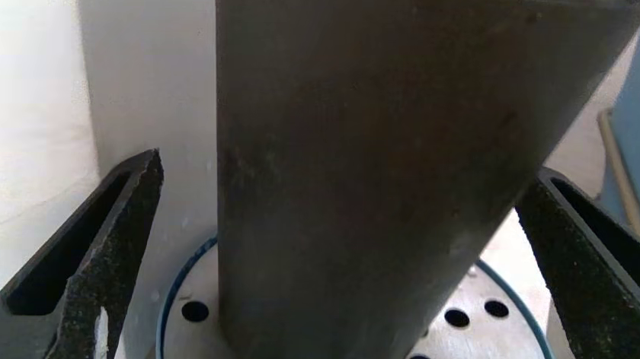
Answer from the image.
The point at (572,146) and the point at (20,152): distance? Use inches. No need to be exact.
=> 48
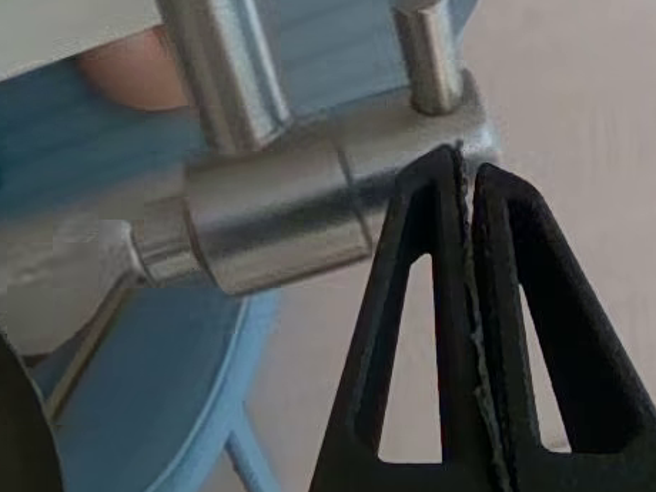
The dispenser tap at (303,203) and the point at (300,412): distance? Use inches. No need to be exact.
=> 47
